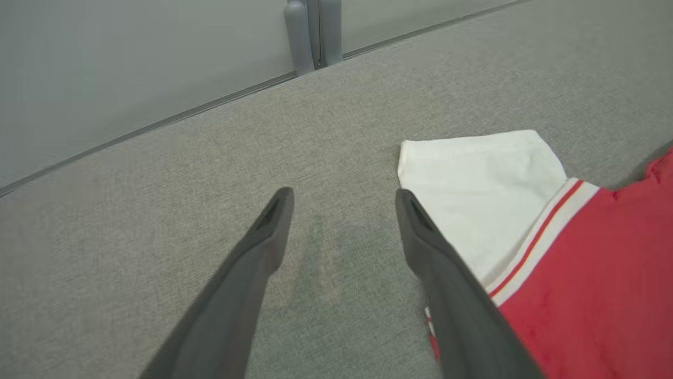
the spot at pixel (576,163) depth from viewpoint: 21 cm
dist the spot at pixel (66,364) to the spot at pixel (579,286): 35 cm
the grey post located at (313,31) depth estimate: 50 cm
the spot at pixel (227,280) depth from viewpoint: 6 cm
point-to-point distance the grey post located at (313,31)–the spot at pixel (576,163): 47 cm
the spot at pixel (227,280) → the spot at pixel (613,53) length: 43 cm
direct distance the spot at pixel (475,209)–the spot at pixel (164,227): 23 cm
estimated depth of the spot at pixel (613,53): 27 cm
